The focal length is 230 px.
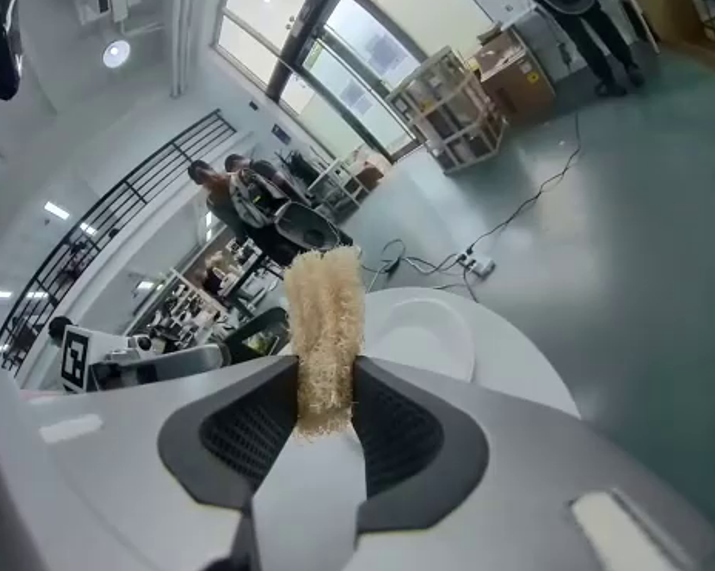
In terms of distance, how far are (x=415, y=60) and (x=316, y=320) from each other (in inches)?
140.51

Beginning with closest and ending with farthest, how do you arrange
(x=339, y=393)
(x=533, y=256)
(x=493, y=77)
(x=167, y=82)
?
(x=339, y=393), (x=533, y=256), (x=493, y=77), (x=167, y=82)

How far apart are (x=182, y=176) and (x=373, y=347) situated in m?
4.827

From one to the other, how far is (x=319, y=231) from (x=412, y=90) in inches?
53.37

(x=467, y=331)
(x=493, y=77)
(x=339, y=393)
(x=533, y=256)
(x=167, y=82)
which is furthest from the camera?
(x=167, y=82)

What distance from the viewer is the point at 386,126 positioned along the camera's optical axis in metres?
3.160

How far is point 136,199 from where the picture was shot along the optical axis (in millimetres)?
2962

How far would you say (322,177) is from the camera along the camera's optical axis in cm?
333.2

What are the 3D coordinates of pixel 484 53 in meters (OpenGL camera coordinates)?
(1.301, 2.087, -1.405)

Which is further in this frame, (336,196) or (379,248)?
(336,196)

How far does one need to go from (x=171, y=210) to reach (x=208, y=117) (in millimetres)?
2372

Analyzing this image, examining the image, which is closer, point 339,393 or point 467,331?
point 339,393

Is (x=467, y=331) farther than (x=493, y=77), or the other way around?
(x=493, y=77)

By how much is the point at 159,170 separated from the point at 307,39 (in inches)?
143.39

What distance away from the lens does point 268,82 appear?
3062 millimetres

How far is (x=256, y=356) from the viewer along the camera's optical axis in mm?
1046

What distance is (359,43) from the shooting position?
84.73 inches

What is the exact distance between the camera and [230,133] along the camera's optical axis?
155.79 inches

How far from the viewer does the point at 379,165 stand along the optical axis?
3.442 meters

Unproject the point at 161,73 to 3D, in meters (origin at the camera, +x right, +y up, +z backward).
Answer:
(-4.239, 4.508, -2.635)

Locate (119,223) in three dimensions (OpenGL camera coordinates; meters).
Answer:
(-4.288, 0.936, -2.830)

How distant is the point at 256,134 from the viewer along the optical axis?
3.939 metres

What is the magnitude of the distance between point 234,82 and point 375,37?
9.418ft
